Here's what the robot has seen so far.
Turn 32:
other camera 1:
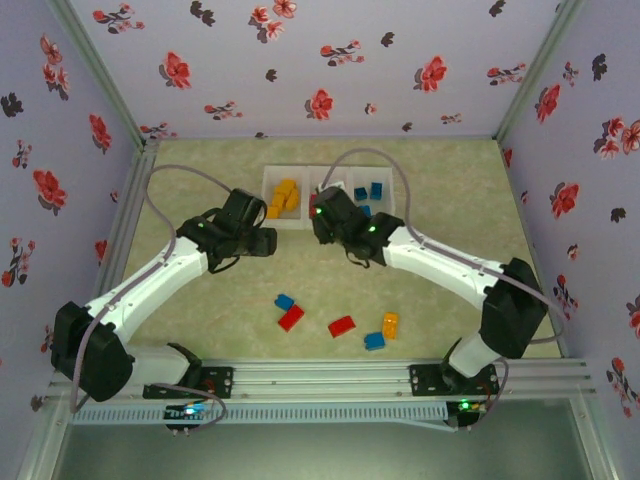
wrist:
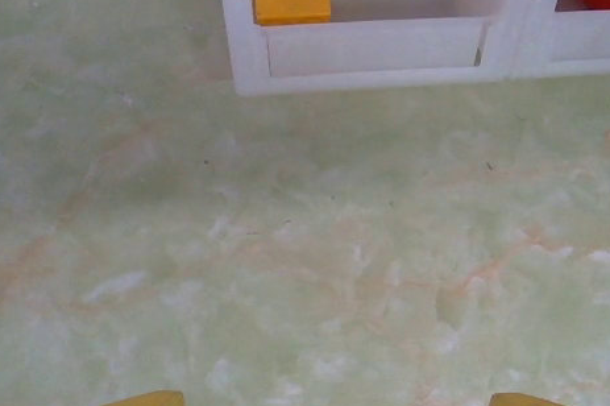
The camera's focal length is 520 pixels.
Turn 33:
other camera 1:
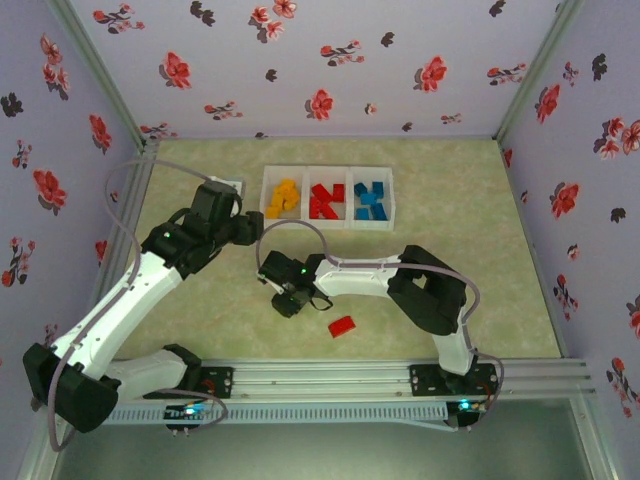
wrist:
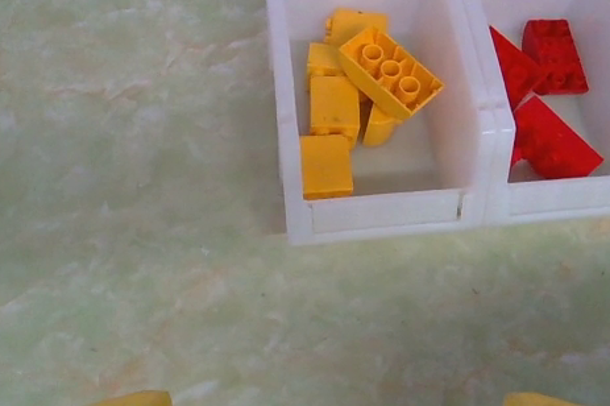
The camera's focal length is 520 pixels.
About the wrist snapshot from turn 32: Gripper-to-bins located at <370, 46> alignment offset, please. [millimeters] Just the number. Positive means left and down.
[-12, -32]
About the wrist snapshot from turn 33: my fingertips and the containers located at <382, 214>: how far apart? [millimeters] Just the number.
218
